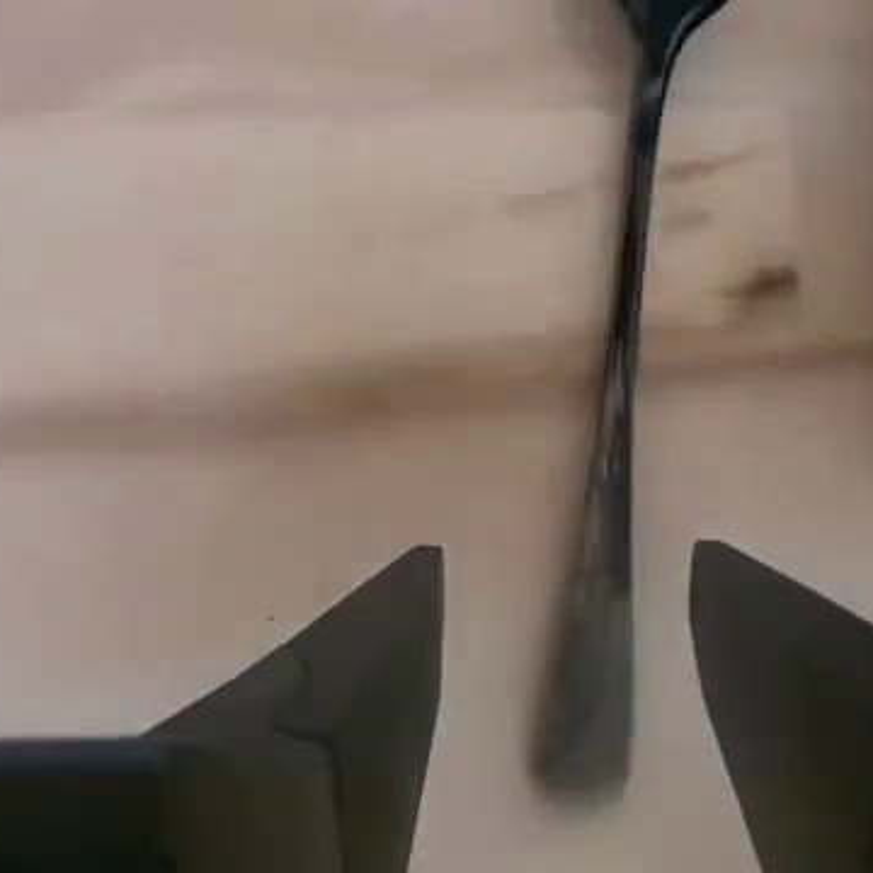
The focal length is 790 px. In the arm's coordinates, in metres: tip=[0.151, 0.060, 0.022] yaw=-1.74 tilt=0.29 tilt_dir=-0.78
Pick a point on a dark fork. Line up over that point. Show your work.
Dark fork: at (609, 486)
Going straight down, the gripper lands at: (526, 518)
Offset right in the image ≈ 0.015 m
Offset up in the image ≈ 0.006 m
Image right, in the arm's axes = (cos(yaw), sin(yaw)) = (cos(-1.74), sin(-1.74)) = (-0.168, -0.986)
Image up, in the arm's axes = (-sin(yaw), cos(yaw)) = (0.986, -0.168)
Move = offset right × image right + offset up × image up = 0.015 × (-0.168, -0.986) + 0.006 × (0.986, -0.168) = (0.003, -0.016) m
Goal = tip + move = (0.151, 0.060) + (0.003, -0.016) = (0.154, 0.044) m
Length of the move = √(0.003² + (-0.016)²) = 0.016 m
Lined up before the move (within 0.02 m)? 0.016 < 0.02, so yes
